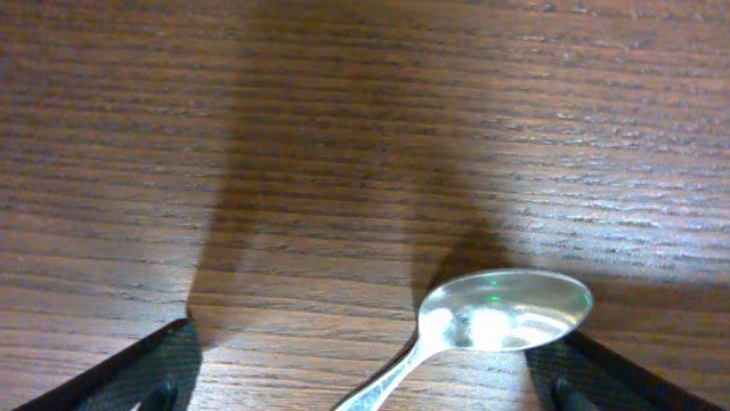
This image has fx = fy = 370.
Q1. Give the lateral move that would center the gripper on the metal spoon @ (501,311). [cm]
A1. 3.2 centimetres to the right

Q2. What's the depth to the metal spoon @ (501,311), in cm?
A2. 8.3 centimetres

